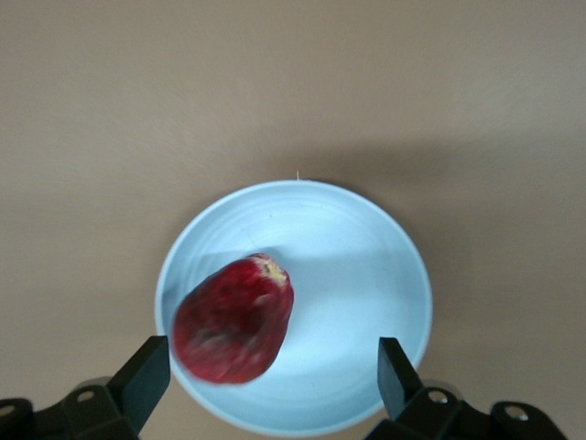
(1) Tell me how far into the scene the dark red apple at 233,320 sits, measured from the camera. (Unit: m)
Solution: 0.202 m, roughly.
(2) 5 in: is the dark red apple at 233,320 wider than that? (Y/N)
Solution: N
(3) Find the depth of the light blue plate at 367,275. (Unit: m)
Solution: Somewhere near 0.268 m.
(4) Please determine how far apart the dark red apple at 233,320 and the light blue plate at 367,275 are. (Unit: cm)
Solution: It's about 11.3 cm.
